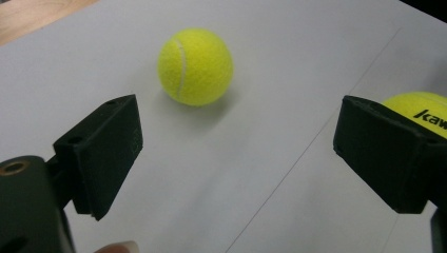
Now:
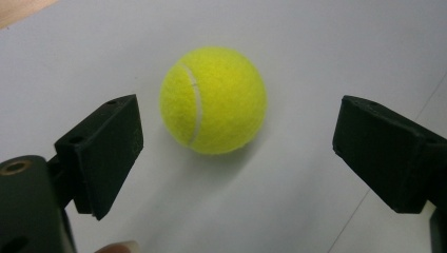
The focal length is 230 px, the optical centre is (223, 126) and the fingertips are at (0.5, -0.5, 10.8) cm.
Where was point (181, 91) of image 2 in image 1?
[172, 52]
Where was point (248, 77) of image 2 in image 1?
[222, 50]
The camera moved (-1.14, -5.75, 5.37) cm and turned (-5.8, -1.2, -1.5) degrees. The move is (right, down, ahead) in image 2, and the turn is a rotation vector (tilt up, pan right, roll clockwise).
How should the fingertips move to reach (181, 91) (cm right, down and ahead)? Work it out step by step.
Same point in image 1: (172, 52)
Lens distortion: small
Without the rotation = (172, 52) rotated by (5.8, 1.2, 1.5) degrees = (177, 24)
Parallax in y = 24 - 91 = -67 px
Pixels from centre = 24 - 126 = -102 px
Depth = (focal length * move down - pixels from centre * move ahead) / parallax = (230 * (-5.75) - (-102) * 5.37) / (-67) = (-1322.5 - (-547.74)) / (-67) = -774.76 / (-67) = 11.6 cm
Right of the camera = (x - centre x) * depth / focal length = (181 - 223) * 11.6 / 230 = -2.1 cm
Down from the camera = (y - centre y) * depth / focal length = (91 - 126) * 11.6 / 230 = -1.8 cm
From the fingertips = (right, down, depth) - fingertips = (-2.1, -1.8, 11.6) - (0.5, -0.5, 10.8) = (-2.6, -1.3, 0.8) cm
If I closed now, would that point be between the fingertips? maybe
